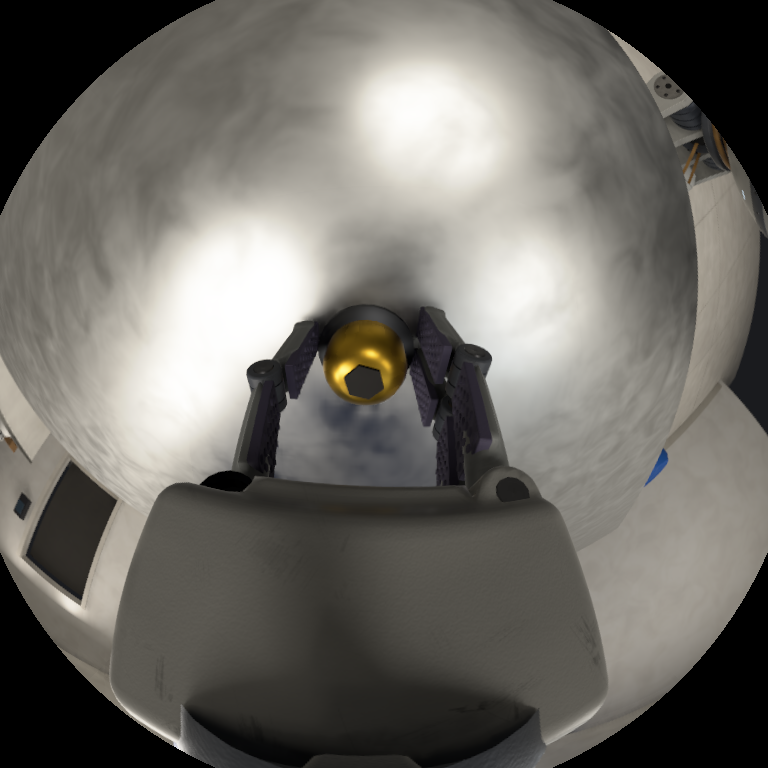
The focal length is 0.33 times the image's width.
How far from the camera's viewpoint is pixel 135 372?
147 mm

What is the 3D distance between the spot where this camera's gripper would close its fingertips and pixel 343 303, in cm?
3.0

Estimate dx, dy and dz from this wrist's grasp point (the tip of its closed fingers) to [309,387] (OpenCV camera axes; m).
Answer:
(-0.040, 0.019, 0.034)

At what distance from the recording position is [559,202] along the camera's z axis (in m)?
0.092

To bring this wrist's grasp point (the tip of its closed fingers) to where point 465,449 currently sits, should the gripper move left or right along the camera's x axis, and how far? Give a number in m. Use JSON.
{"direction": "right", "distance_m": 0.031}

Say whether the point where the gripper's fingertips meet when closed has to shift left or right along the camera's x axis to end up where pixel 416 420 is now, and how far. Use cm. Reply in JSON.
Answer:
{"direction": "right", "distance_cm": 3.3}

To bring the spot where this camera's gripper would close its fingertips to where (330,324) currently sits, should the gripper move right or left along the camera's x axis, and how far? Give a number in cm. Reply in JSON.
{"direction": "left", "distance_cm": 2.0}

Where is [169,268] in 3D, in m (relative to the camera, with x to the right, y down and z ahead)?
(-0.133, -0.072, 0.105)

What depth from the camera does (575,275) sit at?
0.117 meters

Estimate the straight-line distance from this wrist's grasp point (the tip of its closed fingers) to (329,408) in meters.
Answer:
0.063

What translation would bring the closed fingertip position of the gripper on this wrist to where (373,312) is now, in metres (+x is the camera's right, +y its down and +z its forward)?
(0.004, -0.021, -0.001)

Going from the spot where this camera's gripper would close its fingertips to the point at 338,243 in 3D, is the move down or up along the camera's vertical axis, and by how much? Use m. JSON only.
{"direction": "up", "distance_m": 0.054}

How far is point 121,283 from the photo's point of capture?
0.101m

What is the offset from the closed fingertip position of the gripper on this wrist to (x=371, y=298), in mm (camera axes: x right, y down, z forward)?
(3, -29, 0)

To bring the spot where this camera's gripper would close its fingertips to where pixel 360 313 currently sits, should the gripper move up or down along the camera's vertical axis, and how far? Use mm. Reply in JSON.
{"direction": "up", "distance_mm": 21}

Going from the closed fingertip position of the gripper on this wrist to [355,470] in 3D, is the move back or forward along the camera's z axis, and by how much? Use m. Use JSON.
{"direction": "forward", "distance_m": 0.091}

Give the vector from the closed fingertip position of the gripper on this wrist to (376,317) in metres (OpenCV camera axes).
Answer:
(0.005, -0.018, 0.000)

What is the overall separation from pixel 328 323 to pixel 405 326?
4.2 centimetres
